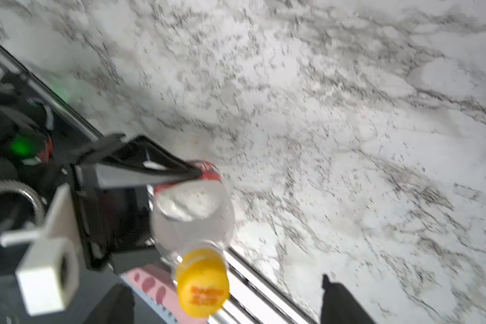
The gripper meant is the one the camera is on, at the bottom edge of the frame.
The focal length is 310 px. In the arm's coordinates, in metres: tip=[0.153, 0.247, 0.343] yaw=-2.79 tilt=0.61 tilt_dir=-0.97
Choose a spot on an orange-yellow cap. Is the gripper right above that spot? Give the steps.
Orange-yellow cap: at (202, 274)
Where the gripper would land: (274, 203)
Error right in the picture ≈ -0.034 m
Error up in the picture ≈ -0.018 m
Picture right, in the arm's axes = (cos(yaw), sin(yaw)) = (cos(-2.79), sin(-2.79)) = (-0.939, -0.344)
Picture up, in the arm's axes = (-sin(yaw), cos(yaw)) = (0.344, -0.939)
Move = error right × picture right + error up × picture up = -0.034 × (-0.939, -0.344) + (-0.018) × (0.344, -0.939) = (0.026, 0.029) m
New position = tip + move = (0.153, 0.247) + (0.026, 0.029) = (0.179, 0.276) m
Length of the move = √(0.026² + 0.029²) = 0.039 m
Lined up (within 0.02 m)? 0.039 ≥ 0.02, so no
